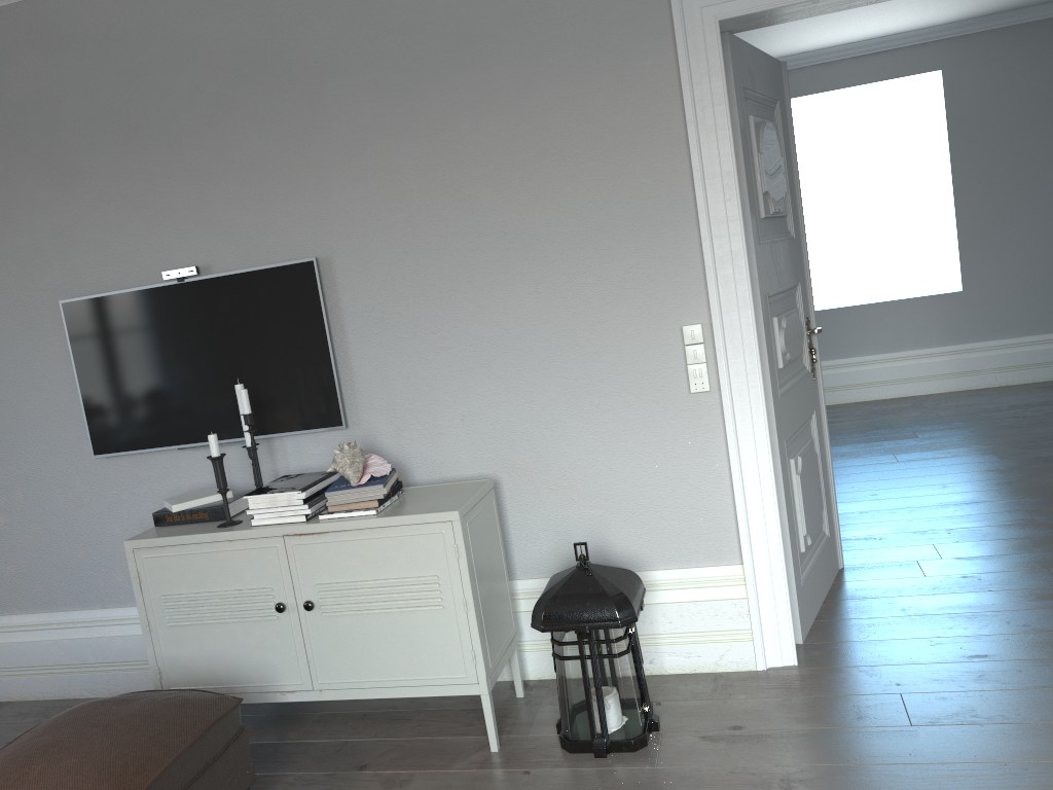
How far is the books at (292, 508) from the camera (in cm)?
296.4
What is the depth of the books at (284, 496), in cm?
296.1
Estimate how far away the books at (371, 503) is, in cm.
292.7
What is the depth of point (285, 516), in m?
2.966
